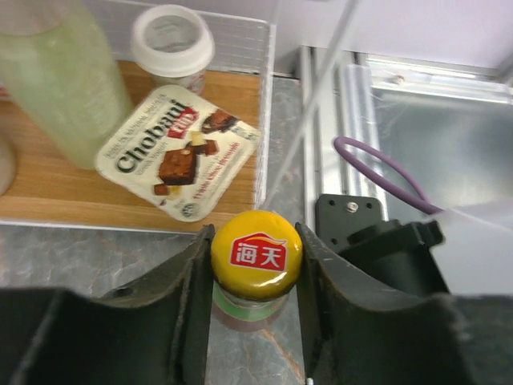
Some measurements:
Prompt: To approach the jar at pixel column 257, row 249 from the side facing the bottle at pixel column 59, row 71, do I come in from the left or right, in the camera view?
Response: left

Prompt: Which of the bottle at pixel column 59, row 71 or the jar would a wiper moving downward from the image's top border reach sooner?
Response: the bottle

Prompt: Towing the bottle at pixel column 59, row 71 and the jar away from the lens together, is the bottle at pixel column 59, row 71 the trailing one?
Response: no

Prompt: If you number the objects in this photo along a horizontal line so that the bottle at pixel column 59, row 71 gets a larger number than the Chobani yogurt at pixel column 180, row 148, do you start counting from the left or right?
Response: right

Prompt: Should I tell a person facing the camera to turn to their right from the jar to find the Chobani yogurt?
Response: yes

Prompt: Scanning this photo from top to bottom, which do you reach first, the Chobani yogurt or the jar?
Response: the Chobani yogurt

